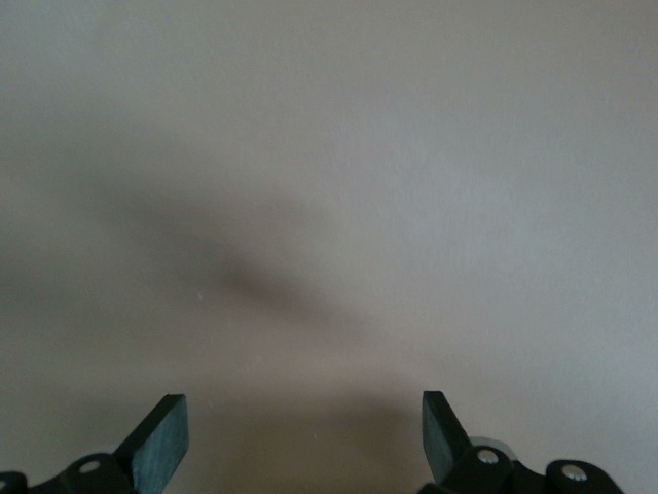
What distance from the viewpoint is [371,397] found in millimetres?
310

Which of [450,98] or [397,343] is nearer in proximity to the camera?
[450,98]

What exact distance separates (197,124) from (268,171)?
5.7 centimetres

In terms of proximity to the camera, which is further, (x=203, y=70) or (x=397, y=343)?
(x=397, y=343)

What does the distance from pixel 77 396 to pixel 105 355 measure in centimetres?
4.0

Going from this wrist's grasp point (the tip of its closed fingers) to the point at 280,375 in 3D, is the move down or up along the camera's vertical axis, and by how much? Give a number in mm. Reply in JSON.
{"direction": "down", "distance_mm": 32}

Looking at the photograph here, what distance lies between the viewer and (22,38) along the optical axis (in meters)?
0.255

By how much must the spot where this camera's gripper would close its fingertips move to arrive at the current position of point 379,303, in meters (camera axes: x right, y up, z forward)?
(0.046, 0.024, 0.133)

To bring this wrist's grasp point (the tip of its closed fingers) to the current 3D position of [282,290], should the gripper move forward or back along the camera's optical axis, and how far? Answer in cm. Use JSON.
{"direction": "forward", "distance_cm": 12.7}

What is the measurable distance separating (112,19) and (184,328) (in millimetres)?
213

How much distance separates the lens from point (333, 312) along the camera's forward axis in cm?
29.6

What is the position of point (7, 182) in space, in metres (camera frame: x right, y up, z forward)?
(-0.221, 0.047, 0.269)

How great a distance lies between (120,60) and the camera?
10.22 inches

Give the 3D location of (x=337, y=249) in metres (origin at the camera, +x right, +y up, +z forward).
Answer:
(0.004, 0.001, 0.288)

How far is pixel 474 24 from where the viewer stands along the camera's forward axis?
10.50 inches

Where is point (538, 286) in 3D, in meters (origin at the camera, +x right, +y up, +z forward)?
(0.156, -0.027, 0.301)

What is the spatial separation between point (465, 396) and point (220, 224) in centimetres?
23.0

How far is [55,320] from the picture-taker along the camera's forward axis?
28.7cm

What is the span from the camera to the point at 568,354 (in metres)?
0.312

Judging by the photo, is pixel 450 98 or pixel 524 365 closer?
pixel 450 98

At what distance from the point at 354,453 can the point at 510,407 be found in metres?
0.131

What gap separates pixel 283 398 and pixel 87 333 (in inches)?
5.98

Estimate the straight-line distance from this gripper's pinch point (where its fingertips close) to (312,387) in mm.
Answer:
148

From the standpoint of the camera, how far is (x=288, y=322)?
0.296 m

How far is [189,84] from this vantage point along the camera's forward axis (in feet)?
0.867
